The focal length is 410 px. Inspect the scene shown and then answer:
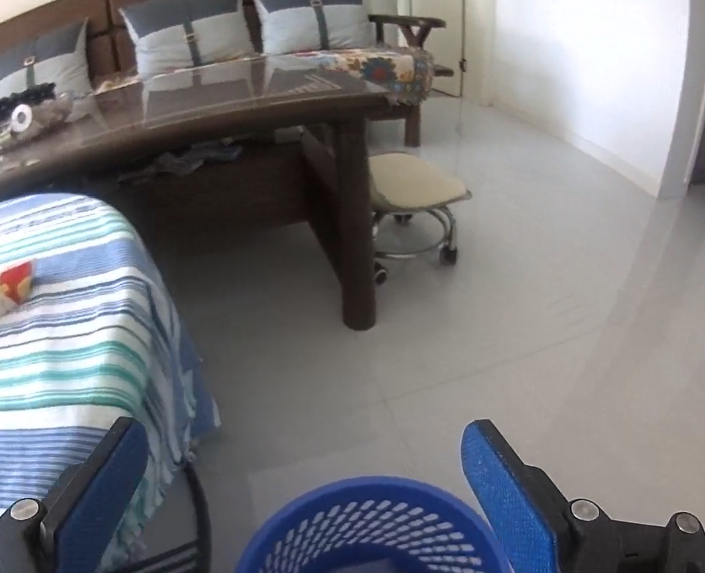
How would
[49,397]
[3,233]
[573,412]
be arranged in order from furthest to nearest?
[573,412]
[3,233]
[49,397]

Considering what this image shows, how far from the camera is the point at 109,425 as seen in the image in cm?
19.0

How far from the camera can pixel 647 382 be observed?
775 mm

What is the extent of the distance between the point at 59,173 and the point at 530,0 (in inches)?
100.71

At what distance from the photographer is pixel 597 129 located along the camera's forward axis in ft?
5.991

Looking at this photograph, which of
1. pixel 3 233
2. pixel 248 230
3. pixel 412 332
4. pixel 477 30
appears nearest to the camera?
pixel 3 233

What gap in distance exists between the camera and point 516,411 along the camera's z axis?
0.731 m

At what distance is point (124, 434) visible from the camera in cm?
9.4

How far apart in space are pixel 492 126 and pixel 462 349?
1788 millimetres

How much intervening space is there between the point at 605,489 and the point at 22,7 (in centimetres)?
288.4

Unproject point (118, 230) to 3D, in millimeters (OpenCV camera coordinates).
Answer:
(-222, -57, 349)

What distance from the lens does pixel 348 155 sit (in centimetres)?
67.6

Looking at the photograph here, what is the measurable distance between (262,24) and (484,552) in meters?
2.123

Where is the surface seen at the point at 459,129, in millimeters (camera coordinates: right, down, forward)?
(590, -841, 2072)

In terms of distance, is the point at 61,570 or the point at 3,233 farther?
the point at 3,233

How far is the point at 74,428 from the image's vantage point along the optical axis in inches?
7.03

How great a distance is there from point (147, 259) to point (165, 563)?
45.5 cm

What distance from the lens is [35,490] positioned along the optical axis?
14.4 cm

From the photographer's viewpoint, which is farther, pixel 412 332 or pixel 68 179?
pixel 412 332

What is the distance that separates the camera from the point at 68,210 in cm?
40.0

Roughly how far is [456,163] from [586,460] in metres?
1.331

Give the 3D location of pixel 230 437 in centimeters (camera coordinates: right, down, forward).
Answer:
(-21.1, 26.6, 67.0)

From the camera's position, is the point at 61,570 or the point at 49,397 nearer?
the point at 61,570
